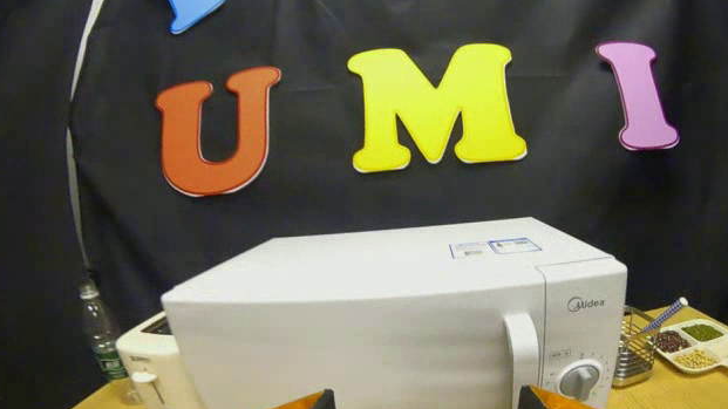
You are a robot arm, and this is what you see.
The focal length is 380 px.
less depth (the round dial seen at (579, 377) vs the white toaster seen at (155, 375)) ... The round dial
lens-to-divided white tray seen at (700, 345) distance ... 36.6 cm
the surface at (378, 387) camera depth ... 27.9 cm
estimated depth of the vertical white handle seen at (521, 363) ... 22.9 cm
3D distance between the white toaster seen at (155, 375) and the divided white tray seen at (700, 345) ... 77.6 cm
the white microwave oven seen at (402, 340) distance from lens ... 27.0 cm
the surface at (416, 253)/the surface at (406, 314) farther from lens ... The surface at (416, 253)
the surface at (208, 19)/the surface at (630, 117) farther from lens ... The surface at (208, 19)
